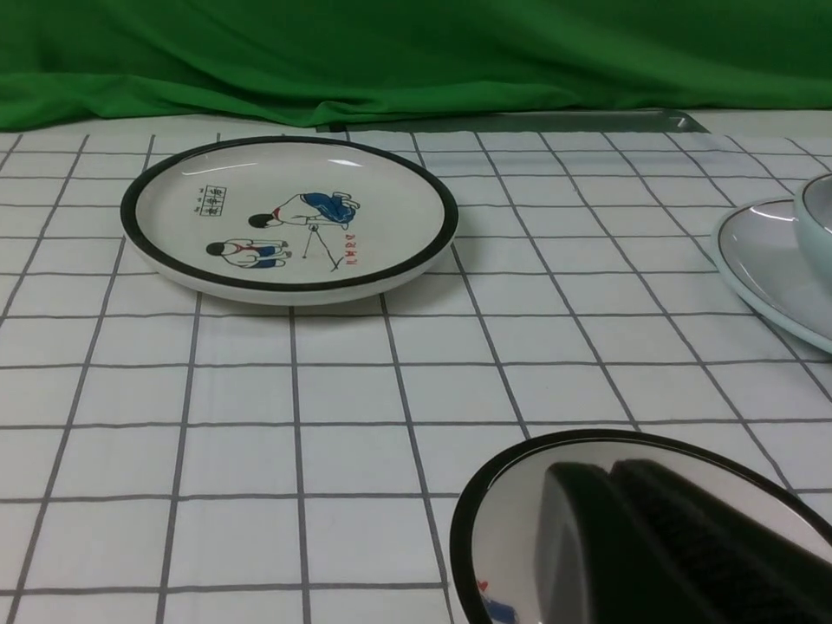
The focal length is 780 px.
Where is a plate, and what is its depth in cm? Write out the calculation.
Position in the image: (275, 219)
Edge pixels: (122, 221), (457, 221)
Size in the image = 457 - 122 = 335 px
Real size ≈ 18.0 cm
Depth = focal length · real size / size in the image = 780 · 18.0 / 335 = 41.9 cm
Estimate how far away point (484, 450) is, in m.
0.32
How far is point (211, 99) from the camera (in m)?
0.60
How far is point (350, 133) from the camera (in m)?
0.58
